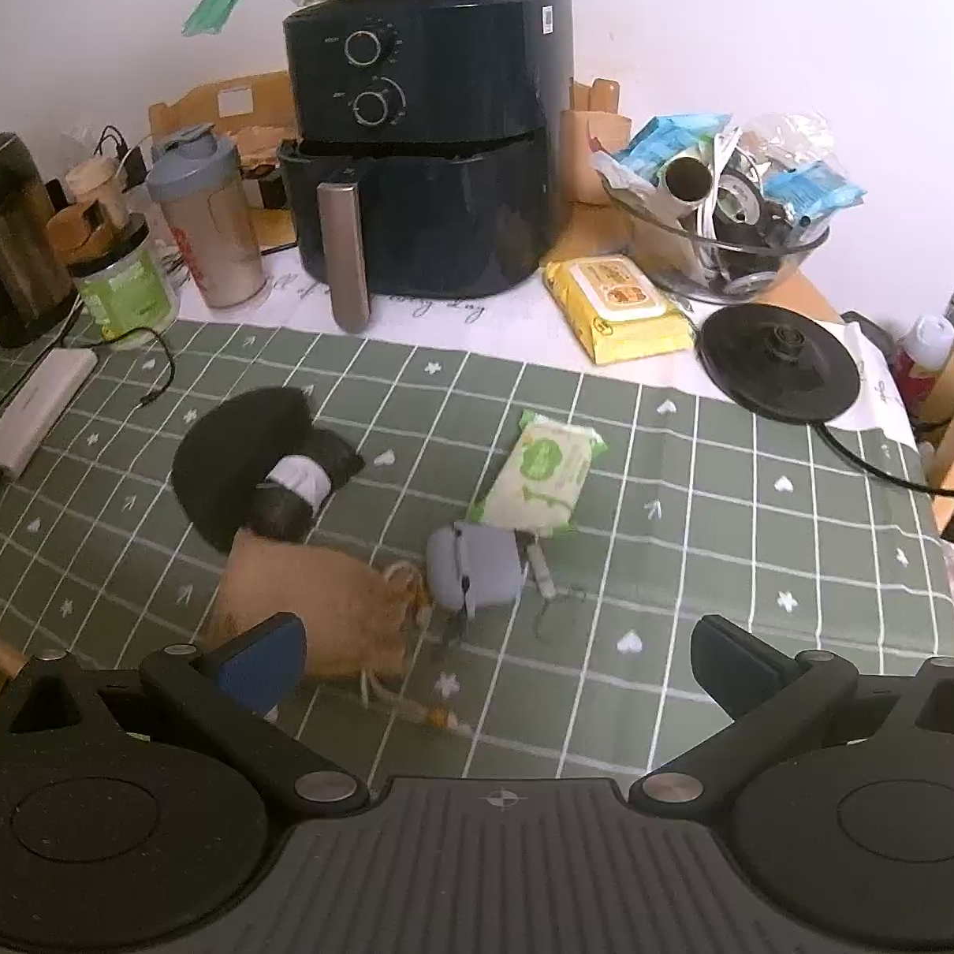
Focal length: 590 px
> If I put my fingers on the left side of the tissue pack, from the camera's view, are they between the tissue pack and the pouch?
Yes
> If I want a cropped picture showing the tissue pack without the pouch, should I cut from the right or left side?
Left
